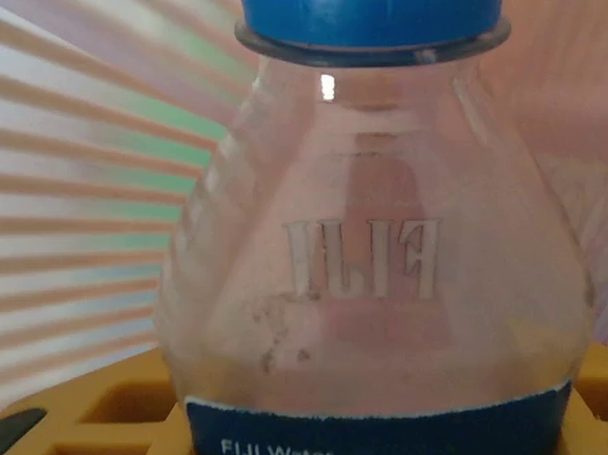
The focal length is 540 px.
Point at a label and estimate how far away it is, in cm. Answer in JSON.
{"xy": [503, 440], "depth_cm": 5.4}
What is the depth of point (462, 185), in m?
0.06
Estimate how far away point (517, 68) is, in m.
0.25
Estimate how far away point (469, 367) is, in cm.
5.5
